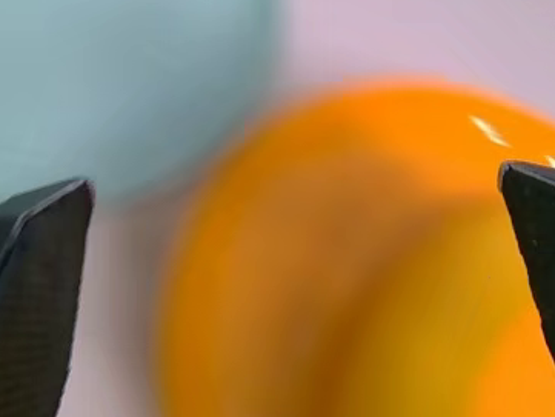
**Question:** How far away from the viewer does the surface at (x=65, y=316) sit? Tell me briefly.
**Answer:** Measured from the camera, the surface at (x=65, y=316) is 8.4 cm away.

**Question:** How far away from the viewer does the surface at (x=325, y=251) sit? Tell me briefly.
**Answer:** Measured from the camera, the surface at (x=325, y=251) is 19.4 cm away.

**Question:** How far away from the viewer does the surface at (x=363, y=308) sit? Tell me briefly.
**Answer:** Measured from the camera, the surface at (x=363, y=308) is 18.8 cm away.

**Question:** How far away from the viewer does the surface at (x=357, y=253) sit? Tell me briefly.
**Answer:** Measured from the camera, the surface at (x=357, y=253) is 19.7 cm away.

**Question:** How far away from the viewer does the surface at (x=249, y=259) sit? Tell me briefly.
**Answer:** Measured from the camera, the surface at (x=249, y=259) is 18.4 cm away.

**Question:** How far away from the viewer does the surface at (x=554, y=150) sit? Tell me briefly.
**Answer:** Measured from the camera, the surface at (x=554, y=150) is 22.9 cm away.

